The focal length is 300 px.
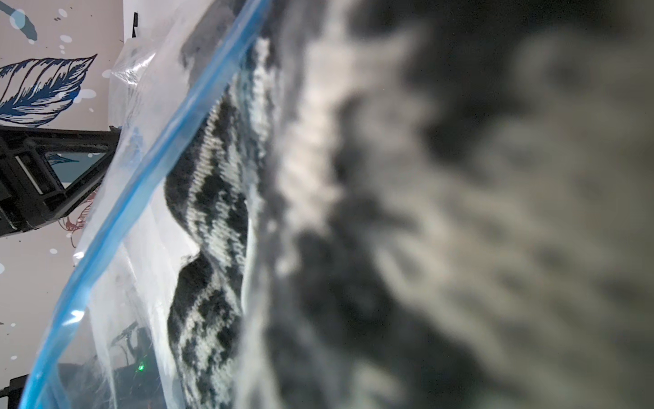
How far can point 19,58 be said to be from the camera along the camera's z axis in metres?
0.530

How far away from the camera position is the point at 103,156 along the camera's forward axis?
0.252 m

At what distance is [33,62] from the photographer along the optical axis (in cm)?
54.1

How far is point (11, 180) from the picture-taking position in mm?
208

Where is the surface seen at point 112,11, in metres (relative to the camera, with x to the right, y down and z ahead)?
(-0.409, -0.340, 0.597)

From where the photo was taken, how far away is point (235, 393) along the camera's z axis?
0.078 meters

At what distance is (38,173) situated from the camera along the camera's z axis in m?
0.219

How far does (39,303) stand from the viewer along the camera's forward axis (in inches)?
23.37

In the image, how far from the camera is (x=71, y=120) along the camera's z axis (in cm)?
58.4

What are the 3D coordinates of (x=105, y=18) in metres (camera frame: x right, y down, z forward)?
(-0.419, -0.326, 0.592)

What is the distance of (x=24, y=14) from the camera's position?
52.6 centimetres
